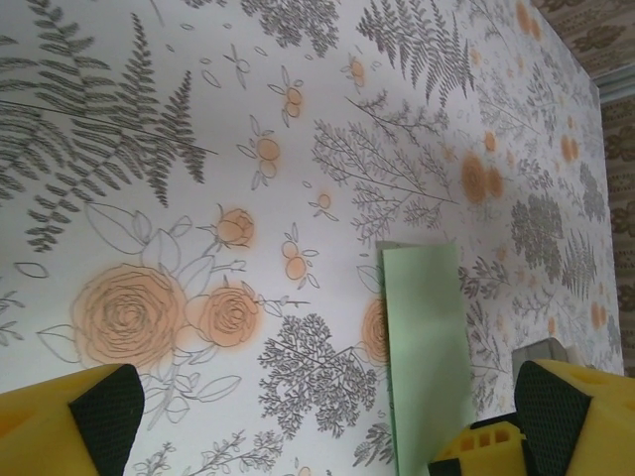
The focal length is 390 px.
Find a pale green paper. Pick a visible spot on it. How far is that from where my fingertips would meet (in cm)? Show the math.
Where the fingertips would meet: at (328, 379), depth ≈ 9.4 cm
Pale green paper: at (427, 316), depth ≈ 26.8 cm
Forward = object depth − fingertip depth = 26.8 − 9.4 = 17.4 cm
Right of the fingertips ≈ 7.2 cm
Down from the fingertips ≈ 2.0 cm
Total distance = √(forward² + right² + down²) = √(17.4² + 7.2² + 2.0²) = 18.9 cm
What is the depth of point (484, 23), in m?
0.383
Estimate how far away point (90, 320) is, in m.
0.136
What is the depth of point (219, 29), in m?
0.181
